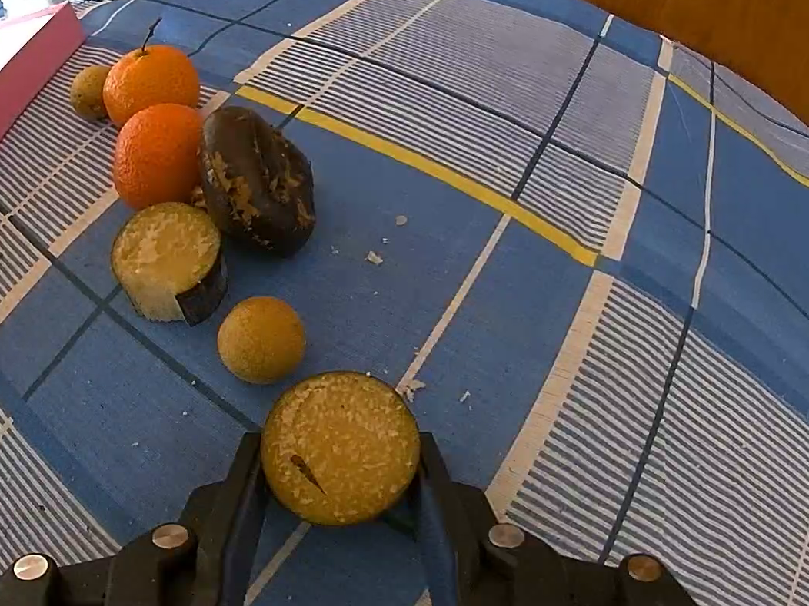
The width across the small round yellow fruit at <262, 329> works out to 2.3 cm.
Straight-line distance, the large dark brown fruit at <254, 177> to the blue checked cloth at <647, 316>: 13.3 cm.
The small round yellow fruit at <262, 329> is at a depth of 12.0 cm.
